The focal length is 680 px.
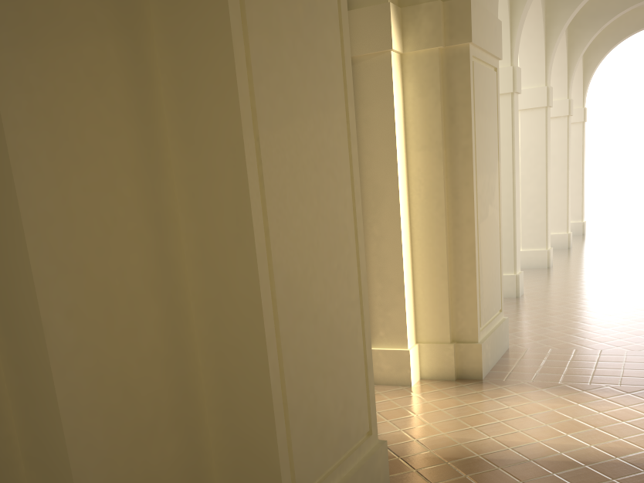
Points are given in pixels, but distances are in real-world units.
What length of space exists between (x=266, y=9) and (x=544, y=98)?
13.2 m

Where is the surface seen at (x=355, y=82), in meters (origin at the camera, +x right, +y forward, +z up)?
(0.36, 7.53, 1.64)

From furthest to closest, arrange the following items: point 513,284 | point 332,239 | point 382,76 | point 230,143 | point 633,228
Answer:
point 633,228 → point 513,284 → point 382,76 → point 332,239 → point 230,143

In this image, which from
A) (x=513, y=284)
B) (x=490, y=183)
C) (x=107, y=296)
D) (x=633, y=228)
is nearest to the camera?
(x=107, y=296)

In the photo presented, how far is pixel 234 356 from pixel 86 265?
37.4 inches

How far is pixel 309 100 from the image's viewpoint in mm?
4088

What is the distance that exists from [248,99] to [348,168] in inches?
47.1

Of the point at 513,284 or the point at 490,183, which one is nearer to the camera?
the point at 490,183

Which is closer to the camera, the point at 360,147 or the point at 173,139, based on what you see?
the point at 173,139

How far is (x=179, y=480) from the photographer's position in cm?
349

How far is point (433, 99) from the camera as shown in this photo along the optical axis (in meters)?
7.49

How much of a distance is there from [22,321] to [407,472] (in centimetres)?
342

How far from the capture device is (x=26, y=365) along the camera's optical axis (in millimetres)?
2885

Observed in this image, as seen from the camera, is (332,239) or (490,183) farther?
(490,183)

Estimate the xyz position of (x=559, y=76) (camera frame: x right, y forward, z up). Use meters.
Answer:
(6.35, 19.08, 4.31)

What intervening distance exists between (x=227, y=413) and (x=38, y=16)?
207 cm

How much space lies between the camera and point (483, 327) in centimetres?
795

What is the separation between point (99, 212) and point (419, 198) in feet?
16.3

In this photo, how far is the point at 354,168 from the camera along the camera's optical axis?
183 inches

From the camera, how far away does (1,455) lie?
2.90m

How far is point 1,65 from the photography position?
9.10 ft

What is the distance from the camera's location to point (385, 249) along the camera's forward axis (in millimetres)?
7572

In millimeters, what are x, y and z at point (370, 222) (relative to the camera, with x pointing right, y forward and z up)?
(534, 7624, 194)
